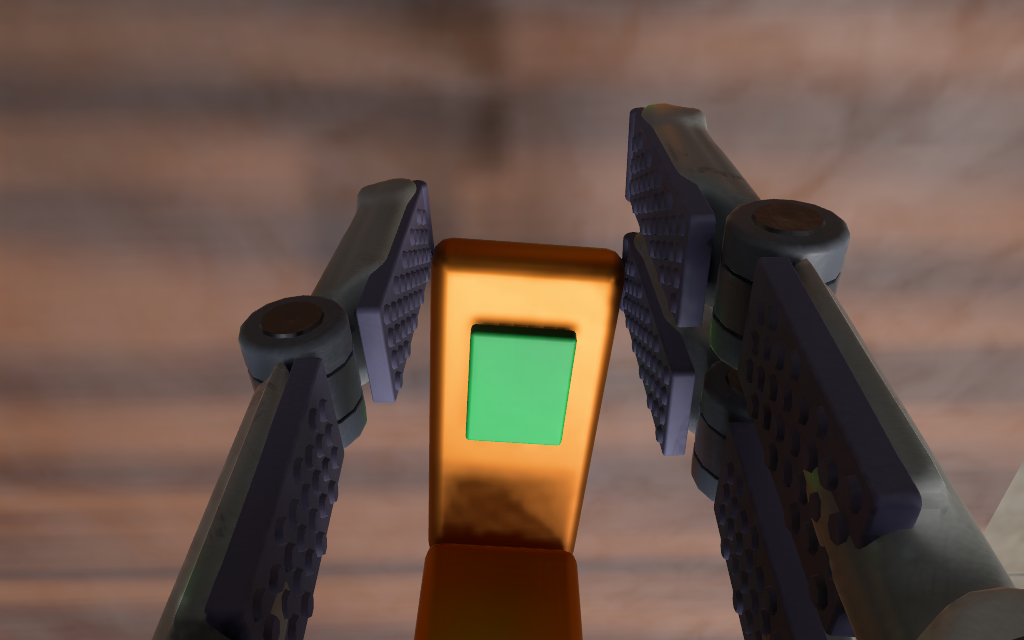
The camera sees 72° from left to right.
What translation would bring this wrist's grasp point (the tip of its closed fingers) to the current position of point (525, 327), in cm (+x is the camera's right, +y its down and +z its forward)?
(0.0, 1.3, 1.7)

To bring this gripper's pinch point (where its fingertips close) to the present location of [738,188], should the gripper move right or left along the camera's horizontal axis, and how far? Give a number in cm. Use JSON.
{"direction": "right", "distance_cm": 2.9}

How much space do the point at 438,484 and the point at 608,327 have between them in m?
0.061

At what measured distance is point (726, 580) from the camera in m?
0.311

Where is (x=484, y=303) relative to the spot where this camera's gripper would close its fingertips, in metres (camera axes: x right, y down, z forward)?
(-0.009, 0.008, 0.014)

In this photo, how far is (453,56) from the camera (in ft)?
0.599

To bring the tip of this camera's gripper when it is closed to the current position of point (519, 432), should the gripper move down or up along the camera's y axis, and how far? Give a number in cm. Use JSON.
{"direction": "down", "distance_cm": 3.6}

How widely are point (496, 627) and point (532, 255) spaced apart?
0.088m

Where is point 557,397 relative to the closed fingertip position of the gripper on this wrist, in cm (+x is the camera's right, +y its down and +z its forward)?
(0.7, 2.8, 2.3)

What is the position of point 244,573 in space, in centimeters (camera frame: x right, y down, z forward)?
(-2.4, 2.3, 6.4)

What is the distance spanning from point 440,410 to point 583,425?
3.3cm

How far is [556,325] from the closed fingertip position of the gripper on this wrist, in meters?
0.022

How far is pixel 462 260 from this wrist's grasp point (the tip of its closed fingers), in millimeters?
16

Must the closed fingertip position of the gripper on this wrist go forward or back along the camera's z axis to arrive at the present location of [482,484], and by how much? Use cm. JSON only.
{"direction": "forward", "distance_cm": 4.4}

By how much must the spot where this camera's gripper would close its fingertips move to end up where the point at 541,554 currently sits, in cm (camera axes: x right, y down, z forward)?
(0.5, 7.2, 5.3)

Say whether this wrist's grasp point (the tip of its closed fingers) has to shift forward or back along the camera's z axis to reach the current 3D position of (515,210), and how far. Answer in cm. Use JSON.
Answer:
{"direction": "forward", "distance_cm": 7.8}

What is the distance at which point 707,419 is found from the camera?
0.341 feet

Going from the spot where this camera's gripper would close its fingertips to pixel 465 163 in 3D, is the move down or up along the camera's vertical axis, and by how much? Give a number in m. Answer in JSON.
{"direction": "up", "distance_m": 0.033}

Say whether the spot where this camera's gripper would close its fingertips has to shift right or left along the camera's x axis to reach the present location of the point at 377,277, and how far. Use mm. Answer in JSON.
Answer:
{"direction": "left", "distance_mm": 24}

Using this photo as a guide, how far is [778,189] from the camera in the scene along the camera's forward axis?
206mm
